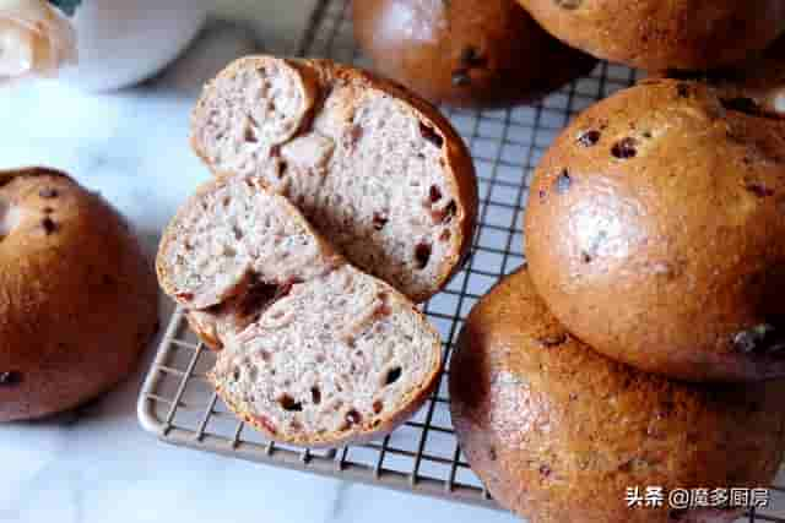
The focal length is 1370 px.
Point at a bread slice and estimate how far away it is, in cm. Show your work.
Position in the image: (294, 321)
Edge pixels: (182, 208), (400, 421)
Size in pixels = √((400 - 182)² + (421 - 208)²) = 305 px
Physical size ≈ 9.1 cm
Distance from the camera = focal length · physical size / size in pixels = 1370 · 9.1 / 305 = 40.9 cm
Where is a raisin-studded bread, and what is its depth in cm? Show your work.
Position in the image: (348, 162)
Edge pixels: (216, 79), (469, 240)
Size in pixels = √((469 - 216)² + (240 - 79)²) = 300 px
Physical size ≈ 9.4 cm
Distance from the camera = focal length · physical size / size in pixels = 1370 · 9.4 / 300 = 42.9 cm
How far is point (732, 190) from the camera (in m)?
0.352
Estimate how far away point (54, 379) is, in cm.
43.9
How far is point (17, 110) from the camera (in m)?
0.551
